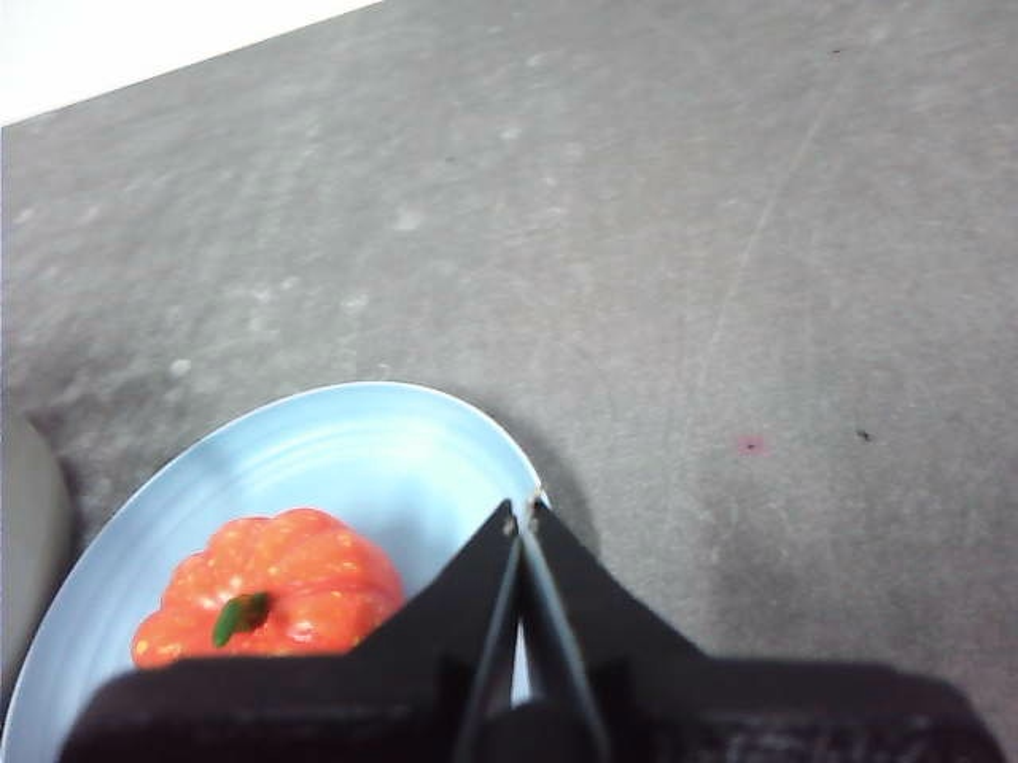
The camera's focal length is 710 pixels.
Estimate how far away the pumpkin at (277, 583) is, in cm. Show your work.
True size ~ 7.1 cm
Opposite edges: (162, 593), (398, 573)
Size in the image = sqrt((398 - 162)**2 + (593 - 573)**2) = 237 px
Distance from the camera = focal length * true size / size in the image = 710 * 7.1 / 237 = 21.3 cm
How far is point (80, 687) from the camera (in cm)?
26.1
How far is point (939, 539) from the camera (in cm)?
22.0
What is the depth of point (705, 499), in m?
0.250
